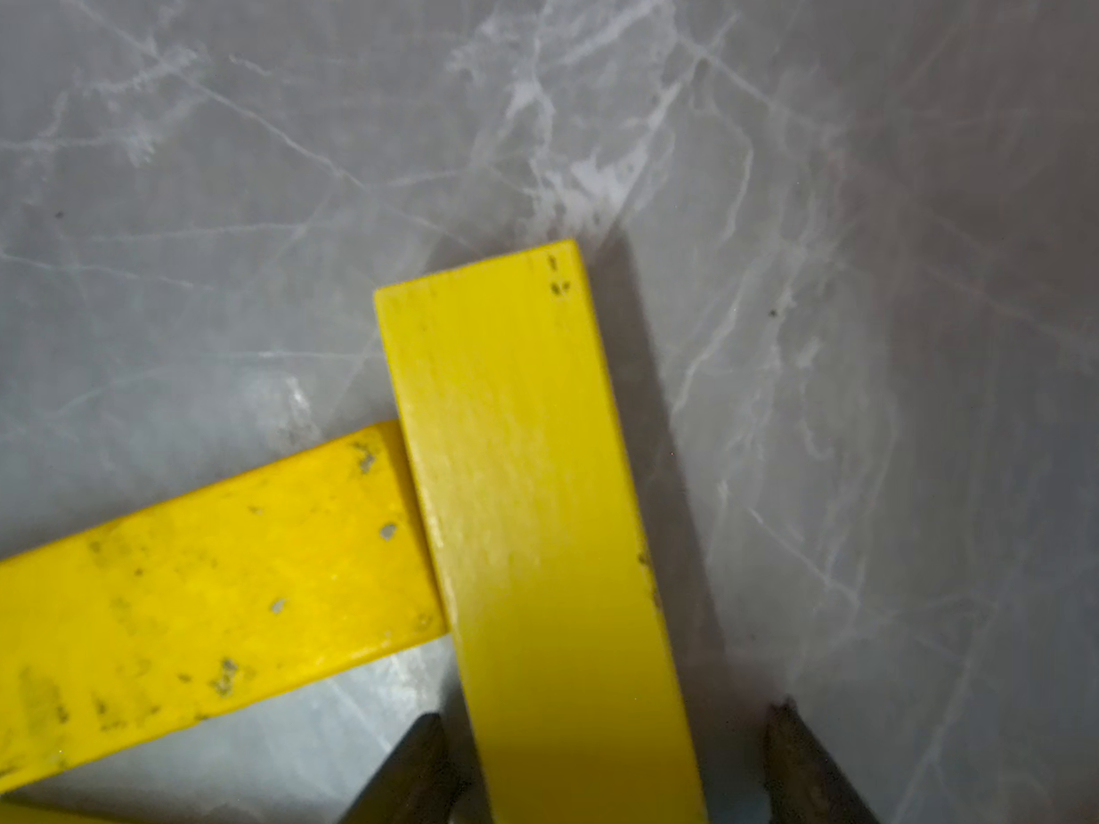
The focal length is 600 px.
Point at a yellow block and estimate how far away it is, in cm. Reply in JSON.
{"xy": [494, 350], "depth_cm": 8.4}
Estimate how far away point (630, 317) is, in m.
0.10
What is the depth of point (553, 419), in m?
0.09
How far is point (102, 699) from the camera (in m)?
0.09
